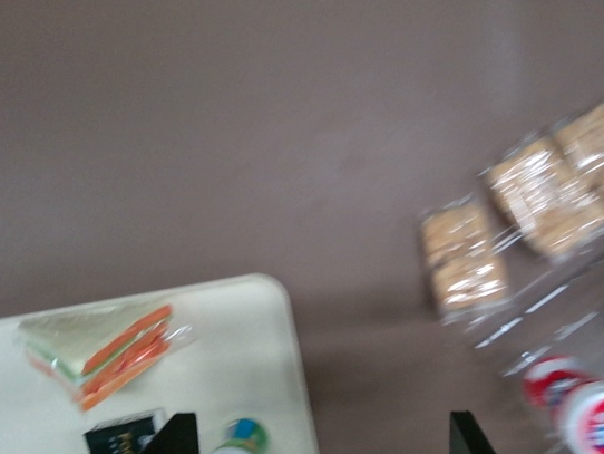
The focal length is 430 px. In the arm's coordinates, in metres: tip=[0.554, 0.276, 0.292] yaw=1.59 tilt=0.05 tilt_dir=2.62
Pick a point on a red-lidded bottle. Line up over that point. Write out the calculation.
Red-lidded bottle: at (603, 422)
Spot straight below the gripper: (339, 295)
Offset right in the picture ≈ 0.183 m
Offset up in the picture ≈ -0.068 m
Picture right, in the arm's axes = (cos(yaw), sin(yaw)) = (cos(1.59), sin(1.59)) = (-0.019, 1.000)
Picture up, in the arm's axes = (-sin(yaw), cos(yaw)) = (-1.000, -0.019)
Move = offset right × picture right + offset up × picture up = 0.183 × (-0.019, 1.000) + (-0.068) × (-1.000, -0.019) = (0.065, 0.184) m
Goal = tip + move = (0.554, 0.276) + (0.065, 0.184) = (0.619, 0.460) m
Length of the move = √(0.065² + 0.184²) = 0.195 m
Lined up before moving (within 0.02 m)? 0.195 ≥ 0.02, so no
